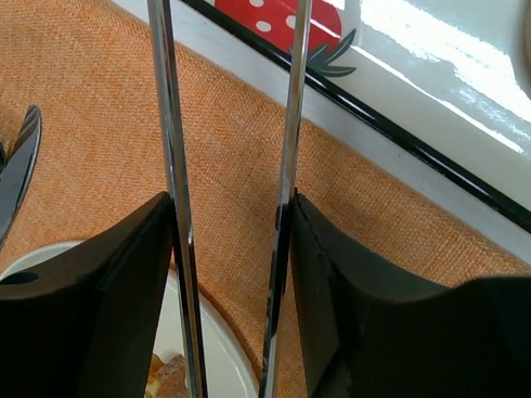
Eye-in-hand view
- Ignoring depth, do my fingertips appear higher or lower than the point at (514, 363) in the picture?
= higher
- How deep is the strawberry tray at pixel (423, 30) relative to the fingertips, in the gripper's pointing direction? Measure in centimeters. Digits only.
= 7.7
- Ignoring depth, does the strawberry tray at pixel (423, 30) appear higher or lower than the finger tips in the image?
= higher
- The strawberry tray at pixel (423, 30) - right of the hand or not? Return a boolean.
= true
